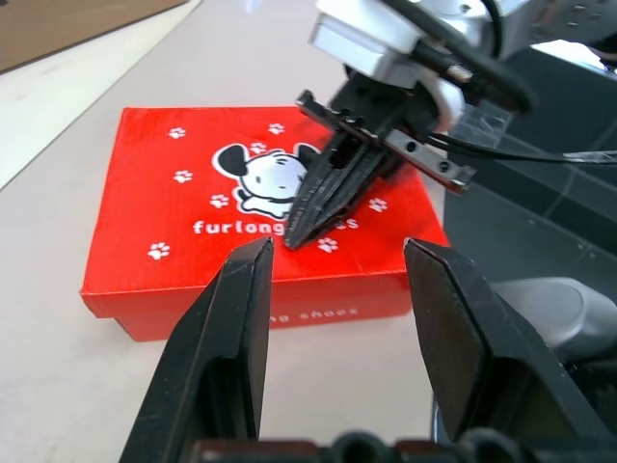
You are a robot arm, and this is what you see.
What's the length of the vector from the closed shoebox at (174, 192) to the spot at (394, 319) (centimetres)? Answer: around 17.5 centimetres
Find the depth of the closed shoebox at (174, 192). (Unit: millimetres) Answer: around 224 millimetres
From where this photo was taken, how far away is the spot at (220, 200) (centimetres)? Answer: around 22.4 centimetres
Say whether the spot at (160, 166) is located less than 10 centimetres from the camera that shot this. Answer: no
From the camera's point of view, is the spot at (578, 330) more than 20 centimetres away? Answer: yes
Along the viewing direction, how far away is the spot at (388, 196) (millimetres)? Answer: around 240 millimetres
